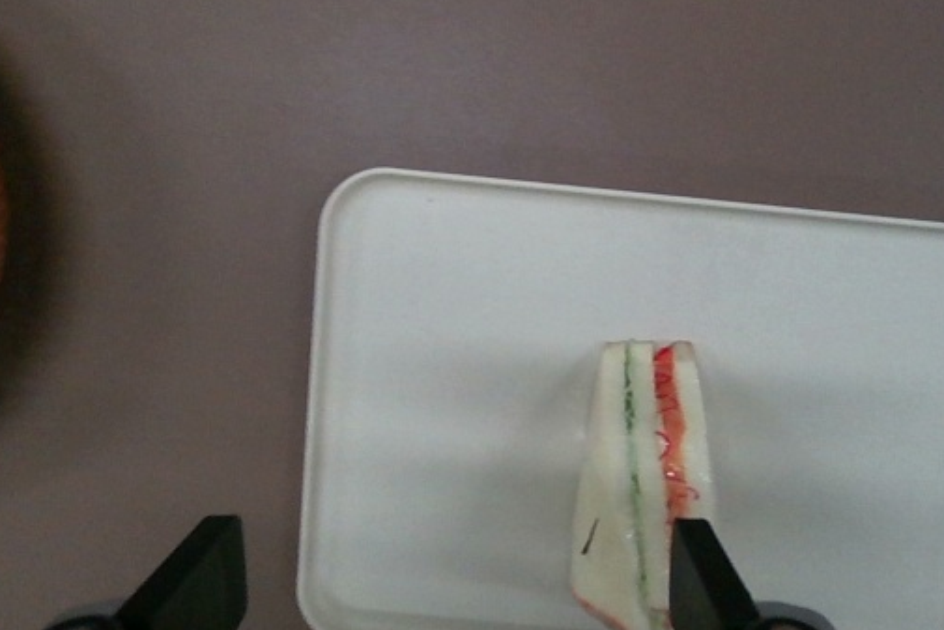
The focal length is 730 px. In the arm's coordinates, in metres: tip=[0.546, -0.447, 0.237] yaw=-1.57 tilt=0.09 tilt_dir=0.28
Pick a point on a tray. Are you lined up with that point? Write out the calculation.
Tray: at (477, 397)
Going straight down, the gripper lands at: (503, 358)
Gap right in the picture: about -0.014 m
Gap up in the picture: about -0.021 m
Picture right, in the arm's axes = (cos(yaw), sin(yaw)) = (cos(-1.57), sin(-1.57)) = (0.001, -1.000)
Picture up, in the arm's axes = (-sin(yaw), cos(yaw)) = (1.000, 0.001)
Move = gap right * picture right + gap up * picture up = -0.014 * (0.001, -1.000) + (-0.021) * (1.000, 0.001) = (-0.021, 0.014) m
Target = tip + move = (0.546, -0.447) + (-0.021, 0.014) = (0.525, -0.433) m
Length of the move = sqrt((-0.021)^2 + 0.014^2) = 0.025 m
Lined up (within 0.02 m)? 0.025 >= 0.02, so no
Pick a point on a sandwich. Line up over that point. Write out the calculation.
Sandwich: at (647, 483)
Going straight down, the gripper lands at: (503, 358)
Gap right in the picture: about 0.071 m
Gap up in the picture: about -0.054 m
Picture right, in the arm's axes = (cos(yaw), sin(yaw)) = (cos(-1.57), sin(-1.57)) = (0.001, -1.000)
Picture up, in the arm's axes = (-sin(yaw), cos(yaw)) = (1.000, 0.001)
Move = gap right * picture right + gap up * picture up = 0.071 * (0.001, -1.000) + (-0.054) * (1.000, 0.001) = (-0.054, -0.071) m
Target = tip + move = (0.546, -0.447) + (-0.054, -0.071) = (0.492, -0.518) m
Length of the move = sqrt((-0.054)^2 + (-0.071)^2) = 0.089 m
Lined up already (within 0.02 m)? 0.089 >= 0.02, so no
